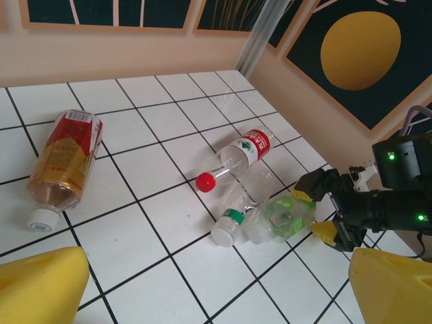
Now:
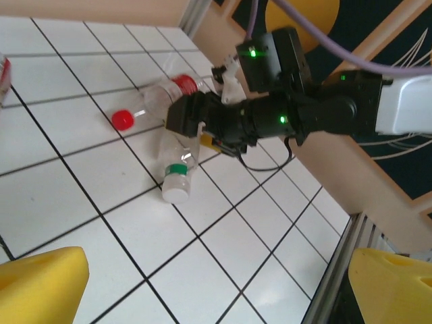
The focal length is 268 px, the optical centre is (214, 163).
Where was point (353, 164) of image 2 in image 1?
hidden
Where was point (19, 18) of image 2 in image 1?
[106, 80]
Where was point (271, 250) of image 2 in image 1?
[332, 296]
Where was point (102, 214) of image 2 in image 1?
[171, 254]
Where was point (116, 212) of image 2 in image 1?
[183, 253]
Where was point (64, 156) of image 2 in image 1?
[140, 201]
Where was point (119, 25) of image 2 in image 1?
[184, 75]
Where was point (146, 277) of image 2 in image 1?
[210, 317]
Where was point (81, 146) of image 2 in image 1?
[153, 190]
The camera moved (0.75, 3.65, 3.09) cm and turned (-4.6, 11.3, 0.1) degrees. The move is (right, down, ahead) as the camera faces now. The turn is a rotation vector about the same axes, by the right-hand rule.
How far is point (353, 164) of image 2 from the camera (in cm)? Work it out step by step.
Same point in image 1: hidden, so can't triangulate
Depth by eye ≈ 67.4 cm
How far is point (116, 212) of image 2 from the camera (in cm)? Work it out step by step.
Same point in image 1: (183, 253)
Lens distortion: small
With the camera's turn undone = (183, 253) rotated by (4.6, -11.3, -0.1) degrees = (129, 233)
Disparity in y = 233 − 212 = 21 px
Pixels from centre = 233 − 163 = 70 px
Depth = (focal length × move down − pixels from centre × move ahead) ÷ disparity = (268 × 3.65 − 70 × 3.09) ÷ 21 = (978.2 − 216.3) ÷ 21 = 761.9 ÷ 21 = 36.3 cm
